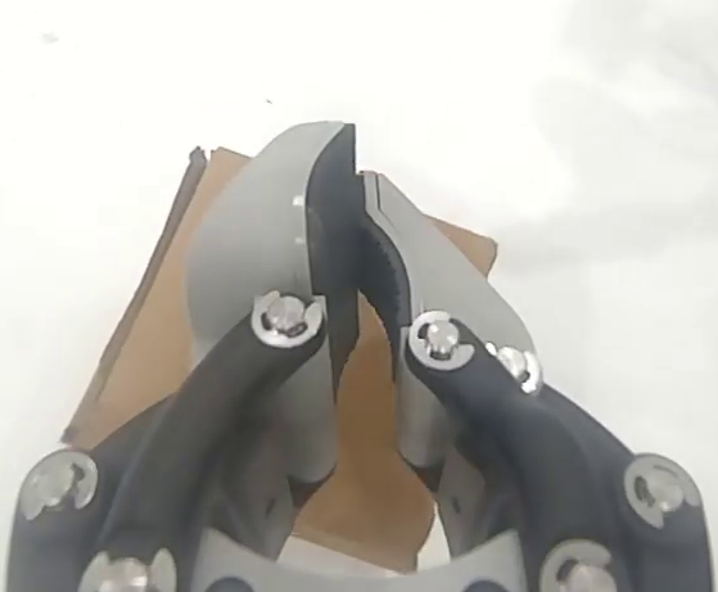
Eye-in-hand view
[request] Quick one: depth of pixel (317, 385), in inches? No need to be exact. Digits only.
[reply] 4
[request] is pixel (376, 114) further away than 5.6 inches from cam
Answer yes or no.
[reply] Yes
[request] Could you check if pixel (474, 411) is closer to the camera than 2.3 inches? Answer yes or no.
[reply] No
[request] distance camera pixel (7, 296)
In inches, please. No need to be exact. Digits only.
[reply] 9
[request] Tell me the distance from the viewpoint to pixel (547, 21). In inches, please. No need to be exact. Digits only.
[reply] 12
